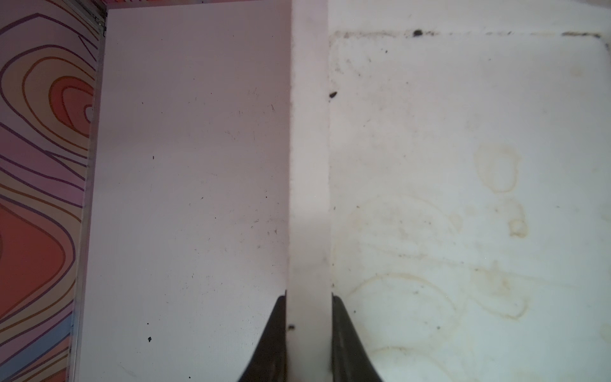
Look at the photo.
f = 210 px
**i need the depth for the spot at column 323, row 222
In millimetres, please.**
Approx. 79 mm

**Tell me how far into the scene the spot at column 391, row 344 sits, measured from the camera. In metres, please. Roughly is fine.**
Approx. 0.11 m

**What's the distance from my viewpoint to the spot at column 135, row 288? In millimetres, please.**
Approx. 332 mm

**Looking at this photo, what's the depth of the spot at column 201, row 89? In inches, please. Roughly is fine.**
Approx. 15 in

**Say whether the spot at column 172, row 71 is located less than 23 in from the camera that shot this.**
Yes

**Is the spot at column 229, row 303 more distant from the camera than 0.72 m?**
No

